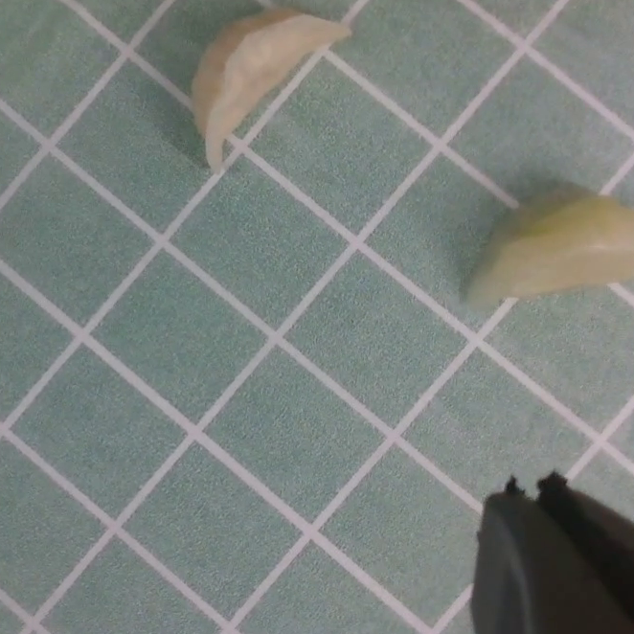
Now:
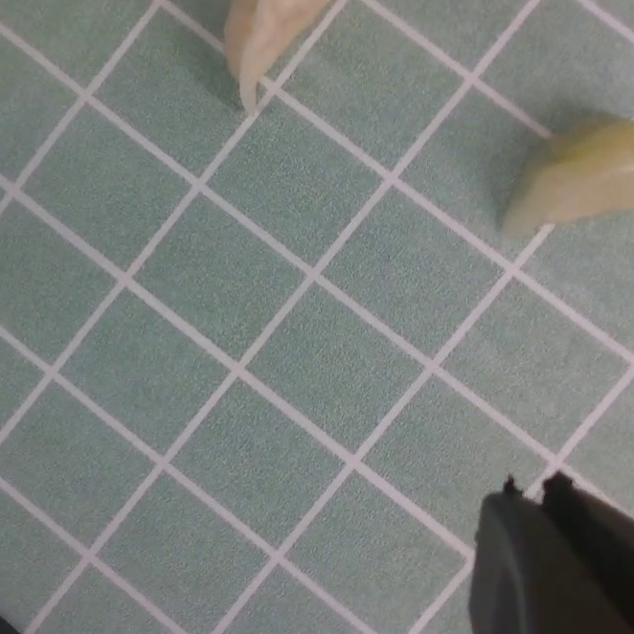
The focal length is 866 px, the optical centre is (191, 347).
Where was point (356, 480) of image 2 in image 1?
[313, 550]
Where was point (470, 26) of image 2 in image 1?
[440, 93]
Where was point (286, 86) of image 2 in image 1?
[253, 145]
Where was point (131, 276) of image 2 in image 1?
[89, 332]
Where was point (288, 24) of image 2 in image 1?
[256, 84]
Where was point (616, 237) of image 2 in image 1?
[580, 312]
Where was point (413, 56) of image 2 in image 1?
[381, 120]
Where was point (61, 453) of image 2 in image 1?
[9, 514]
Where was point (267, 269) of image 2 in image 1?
[228, 330]
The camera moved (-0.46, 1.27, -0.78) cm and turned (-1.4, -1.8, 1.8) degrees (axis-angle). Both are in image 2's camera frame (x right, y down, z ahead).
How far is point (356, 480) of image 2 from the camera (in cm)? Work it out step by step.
In image 1: (313, 550)
Lens distortion: small
Corrected for the turn = (313, 550) rotated by (1.4, 1.8, -1.8) degrees = (346, 524)
Parallax in y = 524 − 480 = 44 px
Pixels from centre = 524 − 347 = 177 px
Depth = (focal length × move down − pixels from centre × move ahead) / parallax = (866 × 1.27 − 177 × (-0.78)) / 44 = (1099.82 − (-138.06)) / 44 = 1237.88 / 44 = 28.1 cm
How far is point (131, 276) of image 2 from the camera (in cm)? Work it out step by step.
In image 1: (89, 332)
Lens distortion: small
Corrected for the turn = (89, 332) rotated by (1.4, 1.8, -1.8) degrees = (116, 314)
Parallax in y = 314 − 276 = 38 px
Pixels from centre = 314 − 347 = -33 px
Depth = (focal length × move down − pixels from centre × move ahead) / parallax = (866 × 1.27 − (-33) × (-0.78)) / 38 = (1099.82 − 25.74) / 38 = 1074.08 / 38 = 28.3 cm
